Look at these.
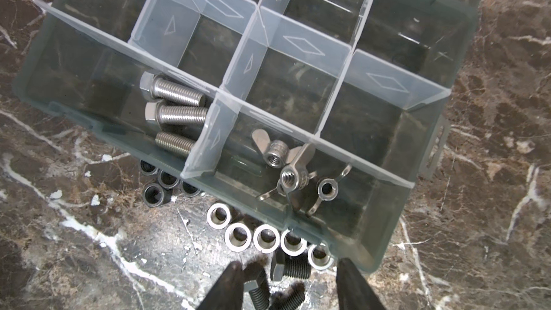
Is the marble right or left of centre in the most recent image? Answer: left
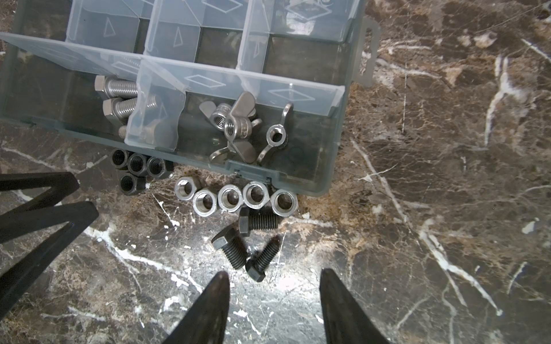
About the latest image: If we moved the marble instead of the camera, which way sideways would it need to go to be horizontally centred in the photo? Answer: left
